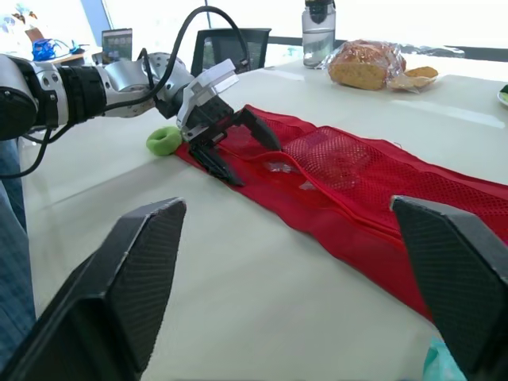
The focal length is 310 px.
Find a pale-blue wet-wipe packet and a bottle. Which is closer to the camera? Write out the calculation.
Pale-blue wet-wipe packet: pixel (440, 367), depth: about 16.2 cm
Bottle: pixel (318, 17), depth: about 71.2 cm
Depths: 16.2 < 71.2
Answer: pale-blue wet-wipe packet
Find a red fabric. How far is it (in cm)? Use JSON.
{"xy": [355, 174], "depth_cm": 33.1}
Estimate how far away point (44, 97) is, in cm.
31.5
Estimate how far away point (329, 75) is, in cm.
63.7
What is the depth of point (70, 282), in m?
0.061
